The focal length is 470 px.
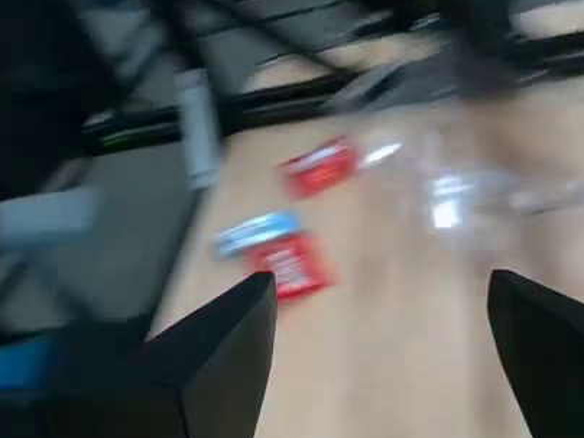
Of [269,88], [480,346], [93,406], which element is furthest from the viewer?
[269,88]

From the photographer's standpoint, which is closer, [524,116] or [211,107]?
[524,116]

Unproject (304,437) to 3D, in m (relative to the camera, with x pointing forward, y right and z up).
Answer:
(0.379, 0.011, -0.175)

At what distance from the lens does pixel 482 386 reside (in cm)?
35.2

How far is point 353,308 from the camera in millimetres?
439

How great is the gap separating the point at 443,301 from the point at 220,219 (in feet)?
0.97

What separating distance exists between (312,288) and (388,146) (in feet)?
0.69

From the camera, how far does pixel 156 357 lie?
68 millimetres

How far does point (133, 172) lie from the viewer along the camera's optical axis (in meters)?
0.76

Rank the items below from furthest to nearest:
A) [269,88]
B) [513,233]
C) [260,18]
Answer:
[269,88]
[260,18]
[513,233]

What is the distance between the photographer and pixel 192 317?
3.28 inches

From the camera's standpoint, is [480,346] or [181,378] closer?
[181,378]

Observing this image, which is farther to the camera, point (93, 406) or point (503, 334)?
point (503, 334)

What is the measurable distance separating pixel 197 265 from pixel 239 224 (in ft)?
0.22

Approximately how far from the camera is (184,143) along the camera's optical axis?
0.74 m

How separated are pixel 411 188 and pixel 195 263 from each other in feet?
0.85

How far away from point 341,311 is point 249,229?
0.15m

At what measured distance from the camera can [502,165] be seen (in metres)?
0.48

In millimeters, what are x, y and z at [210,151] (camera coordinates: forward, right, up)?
(645, -108, 92)

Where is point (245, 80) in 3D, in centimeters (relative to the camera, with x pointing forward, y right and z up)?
(78.8, -7.6, 23.1)

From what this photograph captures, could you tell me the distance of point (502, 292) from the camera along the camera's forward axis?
0.09 meters

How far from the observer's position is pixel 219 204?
1.993 feet

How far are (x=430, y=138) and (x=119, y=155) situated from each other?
0.55 m
